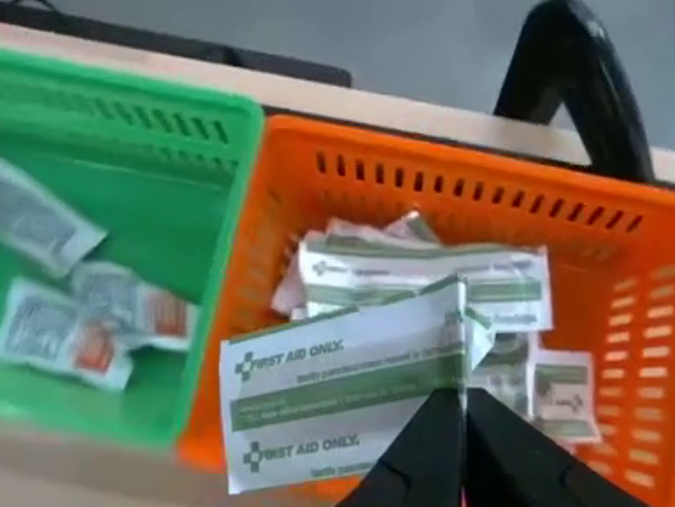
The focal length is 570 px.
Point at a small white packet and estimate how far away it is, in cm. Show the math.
Position in the image: (149, 318)
Endpoints: (117, 336), (145, 283)
Apparent span = sqrt((145 - 117)**2 + (336 - 283)**2) = 60 px
Physical span ~ 2.3 cm
Depth = focal length * physical span / apparent span = 570 * 2.3 / 60 = 21.9 cm
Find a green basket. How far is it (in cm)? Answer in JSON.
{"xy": [134, 144], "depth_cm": 21.7}
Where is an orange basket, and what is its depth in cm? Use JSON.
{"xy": [625, 232], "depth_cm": 20.1}
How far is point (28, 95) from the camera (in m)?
0.20
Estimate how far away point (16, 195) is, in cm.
22.7
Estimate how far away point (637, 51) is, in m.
1.18
